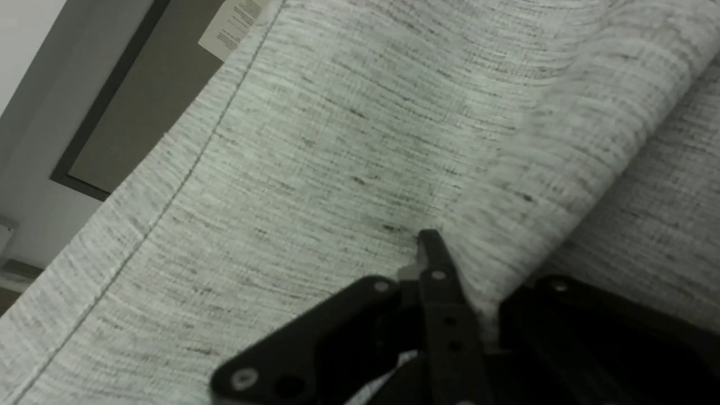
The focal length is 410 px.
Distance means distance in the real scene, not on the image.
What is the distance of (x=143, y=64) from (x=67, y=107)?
250mm

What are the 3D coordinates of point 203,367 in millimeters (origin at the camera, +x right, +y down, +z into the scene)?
(-59, 61, 153)

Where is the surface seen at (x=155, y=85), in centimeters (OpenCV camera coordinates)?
(-64.0, -36.7, 127.8)

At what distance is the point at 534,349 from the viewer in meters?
0.088

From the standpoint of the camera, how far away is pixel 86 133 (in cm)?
126.8

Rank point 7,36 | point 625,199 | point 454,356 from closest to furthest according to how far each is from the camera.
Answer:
point 454,356, point 625,199, point 7,36

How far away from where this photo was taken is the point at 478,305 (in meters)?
0.112

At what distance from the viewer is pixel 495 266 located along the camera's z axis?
115 millimetres

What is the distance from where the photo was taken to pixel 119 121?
50.68 inches

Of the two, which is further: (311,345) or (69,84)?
(69,84)

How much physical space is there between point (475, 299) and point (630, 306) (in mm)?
40

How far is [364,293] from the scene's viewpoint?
11.5cm

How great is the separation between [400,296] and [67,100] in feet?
4.694

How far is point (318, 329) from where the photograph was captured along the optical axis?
100 mm

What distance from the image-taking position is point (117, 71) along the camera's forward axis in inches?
48.20

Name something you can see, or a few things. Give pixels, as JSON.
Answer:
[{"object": "curtain", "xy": [314, 145]}]
